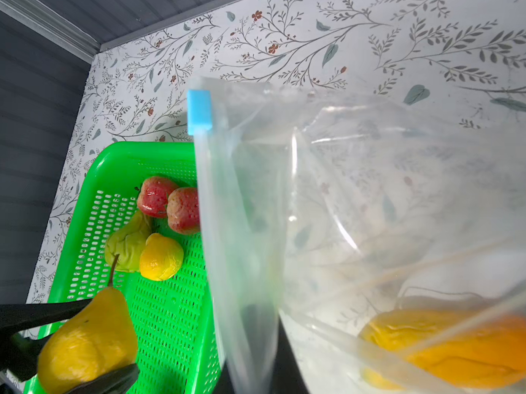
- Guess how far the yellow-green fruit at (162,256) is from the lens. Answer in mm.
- Estimated at 329 millimeters.
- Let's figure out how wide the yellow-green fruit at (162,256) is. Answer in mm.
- I'd put it at 52 millimeters.
